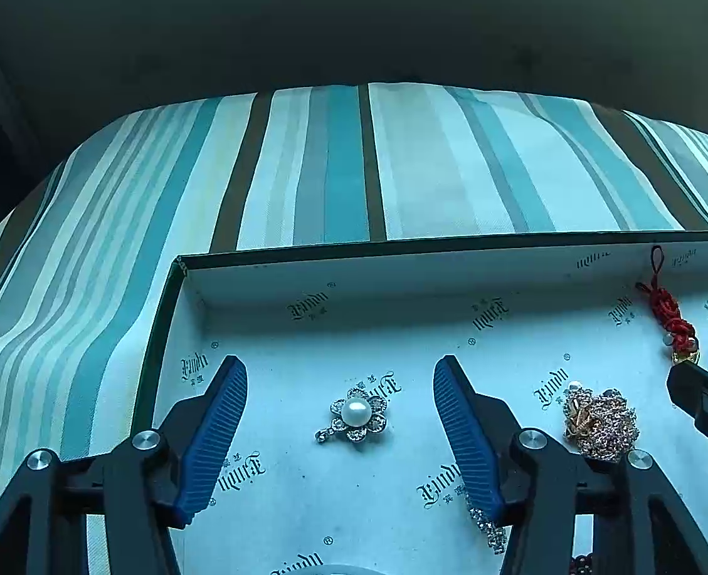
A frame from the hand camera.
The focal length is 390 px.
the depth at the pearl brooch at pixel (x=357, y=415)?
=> 135 millimeters
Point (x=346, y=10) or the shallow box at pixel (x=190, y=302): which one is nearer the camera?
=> the shallow box at pixel (x=190, y=302)
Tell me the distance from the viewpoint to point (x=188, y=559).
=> 106 millimeters
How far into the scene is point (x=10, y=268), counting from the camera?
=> 222 millimeters
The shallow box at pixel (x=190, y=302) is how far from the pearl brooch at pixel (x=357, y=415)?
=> 79 millimeters
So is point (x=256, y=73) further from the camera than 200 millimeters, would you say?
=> yes
